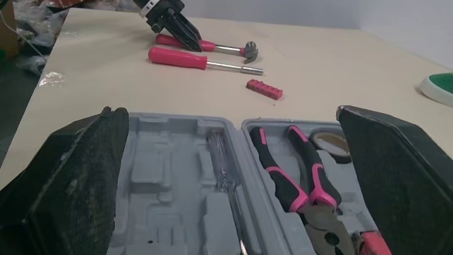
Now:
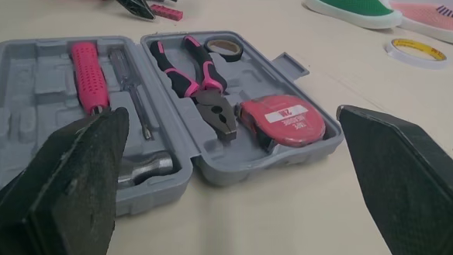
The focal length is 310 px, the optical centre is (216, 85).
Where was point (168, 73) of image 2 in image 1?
[271, 172]
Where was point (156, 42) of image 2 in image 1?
[258, 128]
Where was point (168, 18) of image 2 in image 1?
[266, 96]
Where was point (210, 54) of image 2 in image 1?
[318, 152]
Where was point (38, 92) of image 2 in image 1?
[134, 181]
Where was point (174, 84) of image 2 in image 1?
[278, 190]
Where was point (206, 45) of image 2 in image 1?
[313, 138]
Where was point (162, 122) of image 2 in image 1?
[265, 246]
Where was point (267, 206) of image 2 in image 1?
out of view
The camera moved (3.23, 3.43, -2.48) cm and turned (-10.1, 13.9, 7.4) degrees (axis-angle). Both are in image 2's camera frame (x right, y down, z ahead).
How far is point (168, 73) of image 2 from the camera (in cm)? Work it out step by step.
In image 1: (271, 172)
Lens distortion: small
Without the rotation = (271, 172) rotated by (10.1, -13.9, -7.4) degrees = (201, 112)
Disparity in y = 112 - 73 = 39 px
Pixels from centre = 112 - 85 = 27 px
Depth = (focal length * move down - pixels from centre * move ahead) / disparity = (310 * 3.43 - 27 * (-2.48)) / 39 = (1063.3 - (-66.96)) / 39 = 1130.26 / 39 = 29.0 cm
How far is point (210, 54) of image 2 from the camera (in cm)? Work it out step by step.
In image 1: (318, 152)
Lens distortion: small
Without the rotation = (318, 152) rotated by (10.1, -13.9, -7.4) degrees = (242, 86)
Disparity in x = 242 - 210 = 32 px
Pixels from centre = 242 - 216 = 26 px
Depth = (focal length * move right - pixels from centre * move ahead) / disparity = (310 * 3.23 - 26 * (-2.48)) / 32 = (1001.3 - (-64.48)) / 32 = 1065.78 / 32 = 33.3 cm
